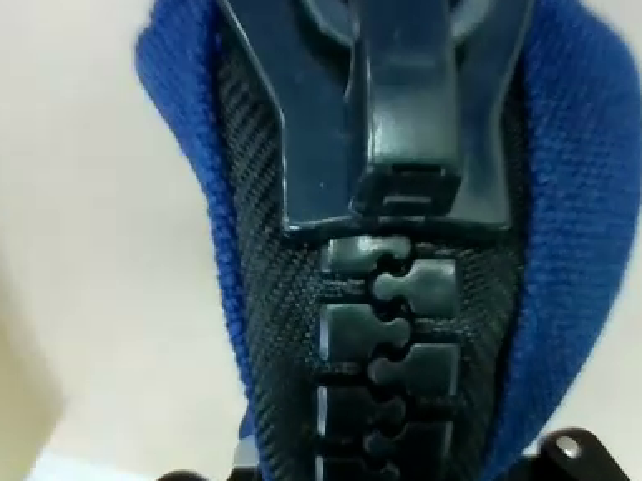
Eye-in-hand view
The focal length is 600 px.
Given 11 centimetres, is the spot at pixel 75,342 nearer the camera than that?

no

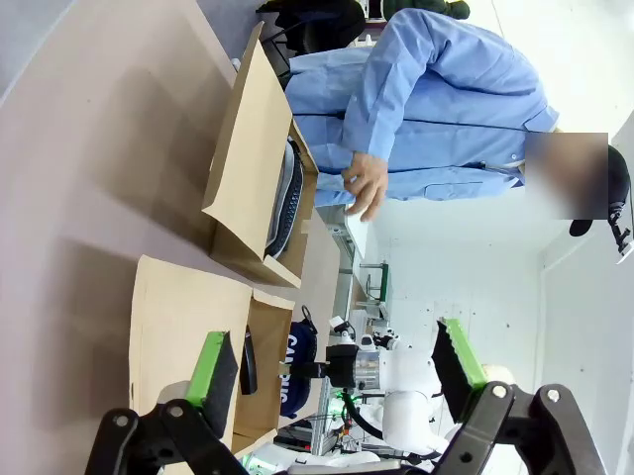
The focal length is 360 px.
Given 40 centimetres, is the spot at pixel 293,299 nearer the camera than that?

no

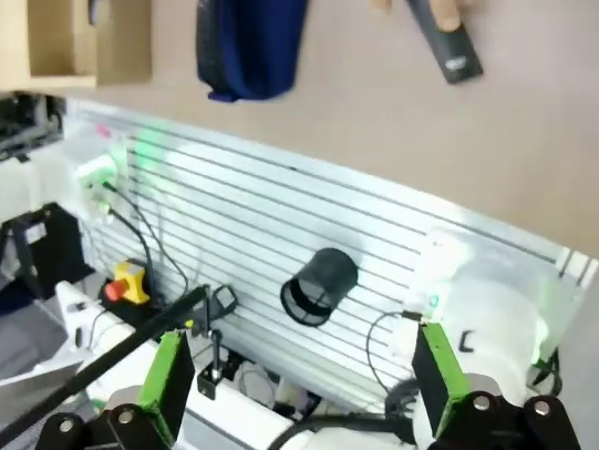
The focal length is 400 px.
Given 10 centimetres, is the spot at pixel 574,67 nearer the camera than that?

no

